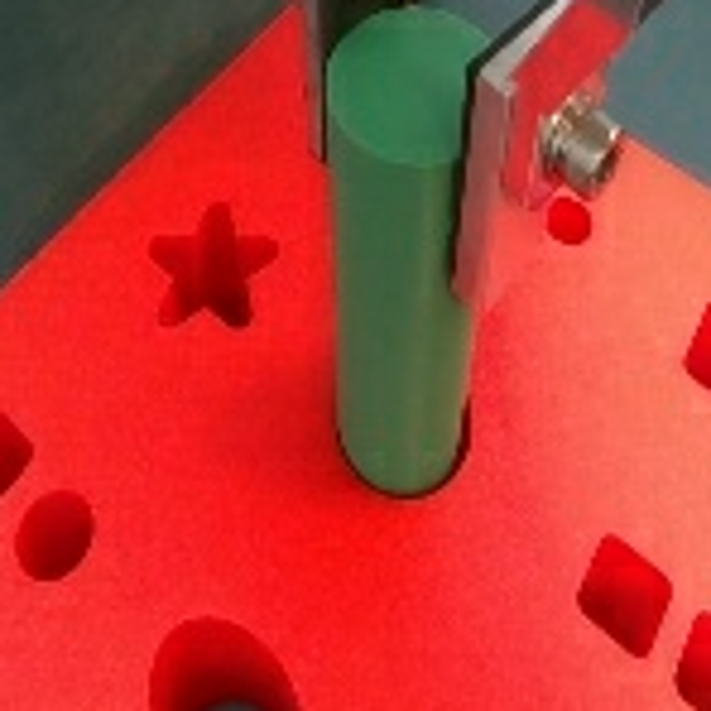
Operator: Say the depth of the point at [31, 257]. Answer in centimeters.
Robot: Approximately 24.3 centimeters.
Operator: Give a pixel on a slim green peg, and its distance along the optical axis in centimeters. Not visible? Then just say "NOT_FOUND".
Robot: [410, 281], 13.8 centimeters
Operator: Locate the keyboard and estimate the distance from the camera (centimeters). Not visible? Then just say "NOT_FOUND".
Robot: NOT_FOUND
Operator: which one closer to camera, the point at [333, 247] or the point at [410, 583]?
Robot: Closer: the point at [333, 247]
